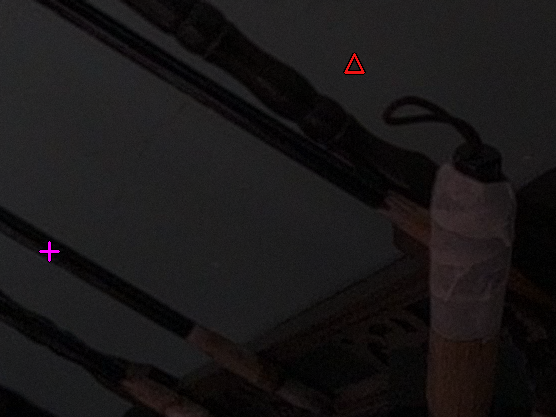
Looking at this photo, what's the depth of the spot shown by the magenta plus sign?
I'd say 0.311 meters.
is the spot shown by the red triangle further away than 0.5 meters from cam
no
